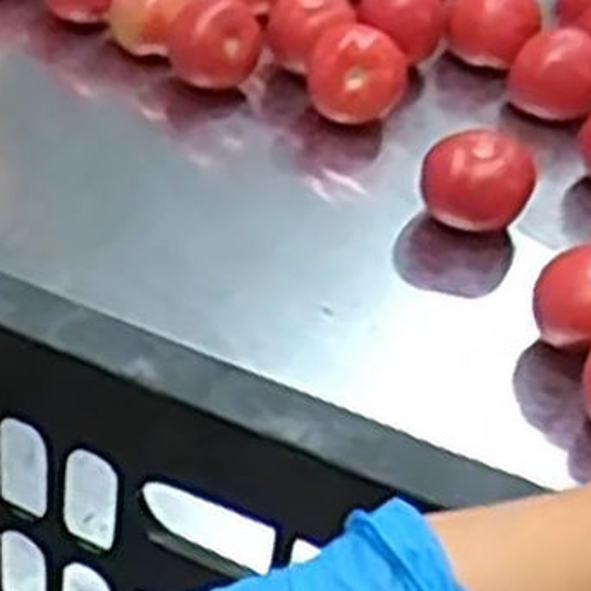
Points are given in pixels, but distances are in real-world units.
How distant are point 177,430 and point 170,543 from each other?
50 mm

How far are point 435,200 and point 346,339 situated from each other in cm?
12.4

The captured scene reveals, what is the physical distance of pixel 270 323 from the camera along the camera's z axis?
32.25 inches

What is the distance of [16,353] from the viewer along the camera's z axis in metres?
0.41

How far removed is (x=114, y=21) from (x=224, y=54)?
0.349ft

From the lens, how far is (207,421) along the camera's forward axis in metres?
0.39

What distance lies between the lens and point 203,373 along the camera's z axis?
1.311 feet

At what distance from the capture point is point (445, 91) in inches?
40.68

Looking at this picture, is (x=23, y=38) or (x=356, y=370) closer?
(x=356, y=370)

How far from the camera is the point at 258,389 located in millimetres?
397

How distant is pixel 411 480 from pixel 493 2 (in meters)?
0.71

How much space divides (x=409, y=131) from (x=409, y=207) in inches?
5.45

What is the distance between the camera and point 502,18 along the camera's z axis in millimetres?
1032

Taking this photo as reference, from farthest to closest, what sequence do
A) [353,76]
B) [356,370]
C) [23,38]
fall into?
[23,38] → [353,76] → [356,370]

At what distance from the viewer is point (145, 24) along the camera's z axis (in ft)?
3.28

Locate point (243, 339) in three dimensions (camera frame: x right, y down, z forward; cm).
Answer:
(-3.1, 2.6, 80.3)

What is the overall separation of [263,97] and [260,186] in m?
0.06

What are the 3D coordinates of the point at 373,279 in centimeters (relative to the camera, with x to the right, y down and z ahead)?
(4.8, -1.0, 87.1)

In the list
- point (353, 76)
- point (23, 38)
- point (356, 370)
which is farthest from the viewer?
point (23, 38)

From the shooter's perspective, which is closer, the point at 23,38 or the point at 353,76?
the point at 353,76

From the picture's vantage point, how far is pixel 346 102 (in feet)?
3.11

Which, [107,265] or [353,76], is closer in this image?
[107,265]

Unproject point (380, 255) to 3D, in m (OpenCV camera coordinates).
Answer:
(0.054, -0.025, 0.905)
